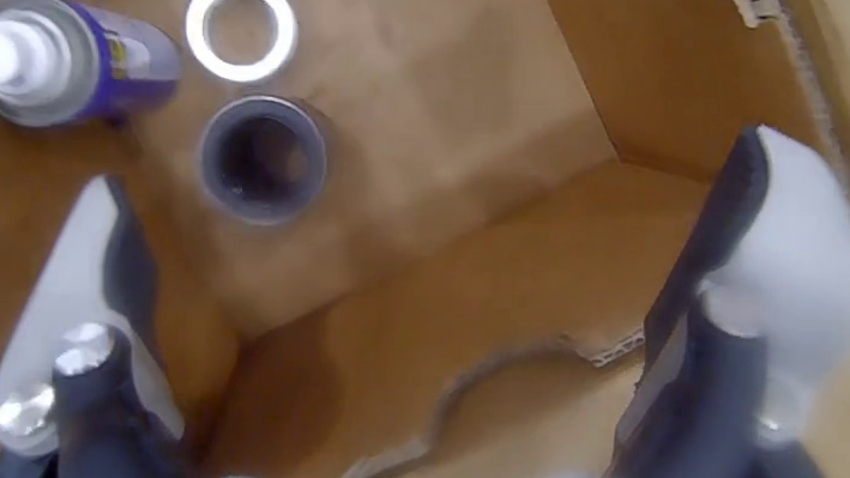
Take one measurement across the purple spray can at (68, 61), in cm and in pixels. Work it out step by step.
Real span ≈ 4.4 cm
Opposite edges: (50, 128), (85, 5)
Span in the image = √((85 - 50)² + (128 - 5)²) = 128 px
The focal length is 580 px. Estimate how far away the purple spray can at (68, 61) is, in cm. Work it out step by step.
Depth = focal length · real span / span in the image = 580 · 4.4 / 128 = 19.9 cm
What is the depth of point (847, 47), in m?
0.14
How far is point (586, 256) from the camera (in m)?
0.21
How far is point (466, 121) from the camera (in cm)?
29.7
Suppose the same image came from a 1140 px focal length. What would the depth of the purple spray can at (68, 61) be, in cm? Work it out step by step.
Depth = focal length · real span / span in the image = 1140 · 4.4 / 128 = 39.2 cm
